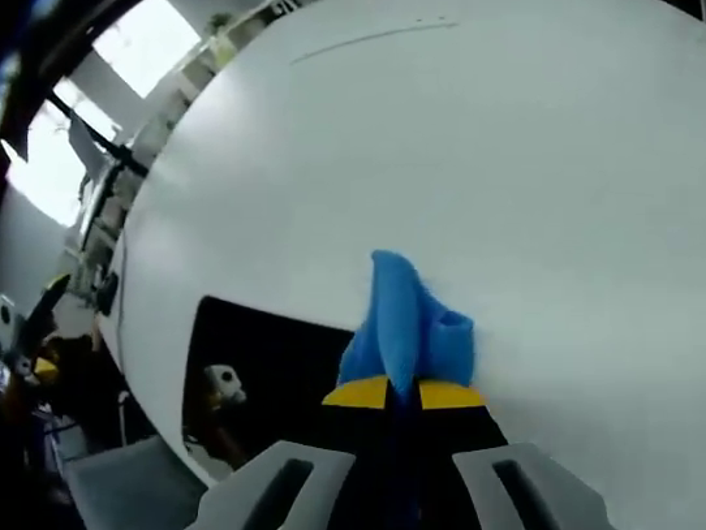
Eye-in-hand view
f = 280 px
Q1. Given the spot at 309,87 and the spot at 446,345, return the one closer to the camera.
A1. The spot at 446,345

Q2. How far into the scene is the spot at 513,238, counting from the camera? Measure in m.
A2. 0.136 m

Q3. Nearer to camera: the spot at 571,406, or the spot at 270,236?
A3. The spot at 571,406

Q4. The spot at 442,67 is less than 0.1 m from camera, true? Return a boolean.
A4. False

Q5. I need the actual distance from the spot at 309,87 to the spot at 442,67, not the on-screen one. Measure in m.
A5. 0.173 m

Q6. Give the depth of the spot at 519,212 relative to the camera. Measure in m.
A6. 0.139 m

